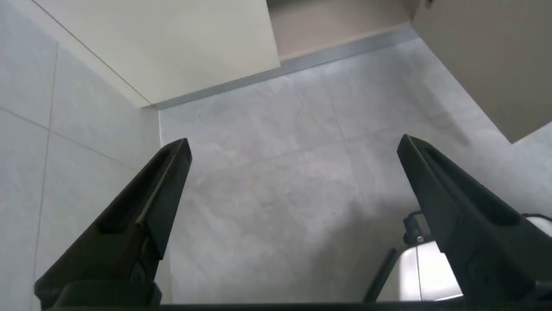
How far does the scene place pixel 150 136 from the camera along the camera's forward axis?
833 mm

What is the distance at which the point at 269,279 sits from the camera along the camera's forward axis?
2.455 ft

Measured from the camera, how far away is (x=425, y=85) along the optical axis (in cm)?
81.9

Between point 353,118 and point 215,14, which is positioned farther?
point 353,118

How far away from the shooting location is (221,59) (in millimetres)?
718

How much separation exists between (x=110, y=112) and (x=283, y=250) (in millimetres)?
564

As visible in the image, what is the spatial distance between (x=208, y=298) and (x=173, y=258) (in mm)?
150

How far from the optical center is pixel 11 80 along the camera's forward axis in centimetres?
46.0

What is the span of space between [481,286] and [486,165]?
81.2 cm

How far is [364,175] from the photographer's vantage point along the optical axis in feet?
2.555

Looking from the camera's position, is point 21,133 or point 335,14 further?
point 335,14

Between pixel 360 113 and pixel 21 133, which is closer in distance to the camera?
pixel 21 133

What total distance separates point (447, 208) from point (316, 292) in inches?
28.04

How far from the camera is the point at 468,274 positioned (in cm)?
8.2

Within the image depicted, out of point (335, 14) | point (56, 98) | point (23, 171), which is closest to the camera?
point (23, 171)

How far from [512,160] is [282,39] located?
0.679 metres

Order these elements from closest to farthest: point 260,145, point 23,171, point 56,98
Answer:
point 23,171, point 56,98, point 260,145

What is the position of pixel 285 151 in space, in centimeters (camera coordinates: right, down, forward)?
(2.9, -2.6, 84.7)

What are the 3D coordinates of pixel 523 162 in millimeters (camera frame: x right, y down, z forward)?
(643, 6, 715)

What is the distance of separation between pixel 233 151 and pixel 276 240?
29.5cm

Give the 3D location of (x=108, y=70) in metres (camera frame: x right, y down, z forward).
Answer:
(-0.398, -0.214, 0.662)

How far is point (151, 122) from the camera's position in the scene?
0.848 metres

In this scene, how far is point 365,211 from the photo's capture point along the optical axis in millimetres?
755
